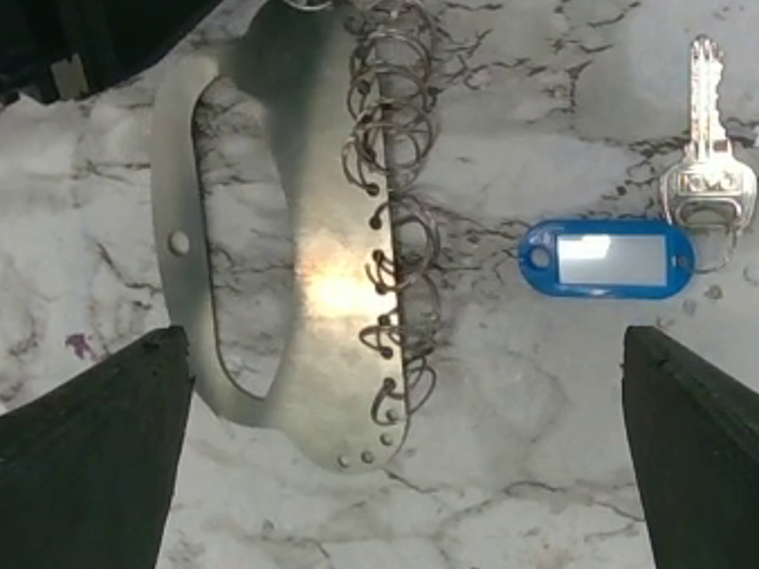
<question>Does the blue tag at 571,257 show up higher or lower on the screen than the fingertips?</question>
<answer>higher</answer>
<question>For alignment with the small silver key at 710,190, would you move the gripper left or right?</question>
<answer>right</answer>
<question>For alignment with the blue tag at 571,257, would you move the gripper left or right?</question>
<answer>right</answer>
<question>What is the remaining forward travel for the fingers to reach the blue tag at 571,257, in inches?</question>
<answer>approx. 2.9 in</answer>
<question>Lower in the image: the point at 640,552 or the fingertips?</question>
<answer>the point at 640,552</answer>
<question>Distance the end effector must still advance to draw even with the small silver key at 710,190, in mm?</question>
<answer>approx. 81 mm</answer>
